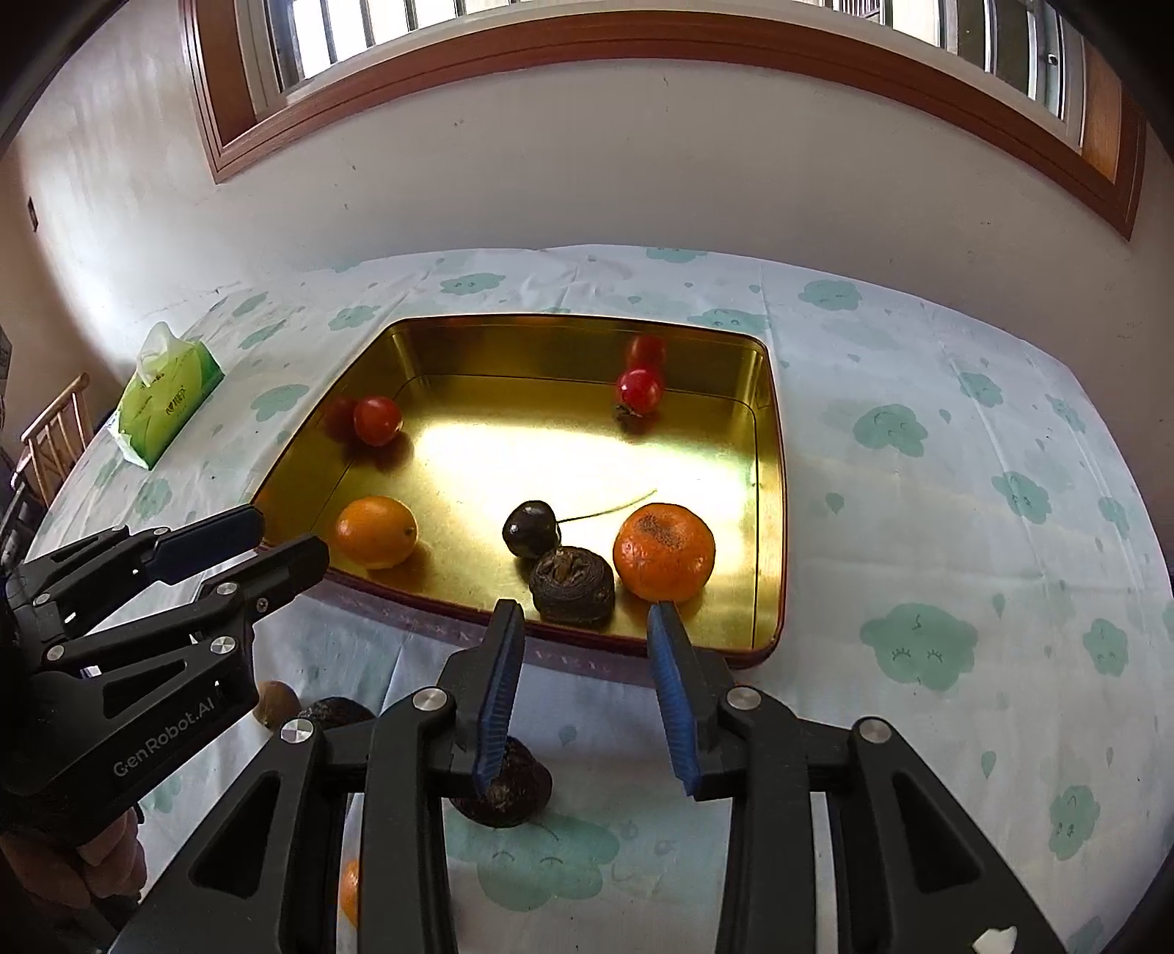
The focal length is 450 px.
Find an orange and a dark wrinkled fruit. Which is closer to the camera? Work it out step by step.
Orange: pixel (662, 555), depth ≈ 16.8 cm
Dark wrinkled fruit: pixel (515, 796), depth ≈ 12.6 cm
Compare the depths: 12.6 < 16.8
Closer: dark wrinkled fruit
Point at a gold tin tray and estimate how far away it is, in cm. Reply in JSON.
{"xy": [507, 402], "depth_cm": 27.6}
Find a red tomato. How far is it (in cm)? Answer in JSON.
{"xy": [376, 415], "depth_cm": 24.3}
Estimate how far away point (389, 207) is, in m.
0.530
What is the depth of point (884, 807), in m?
0.045
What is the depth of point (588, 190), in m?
0.471
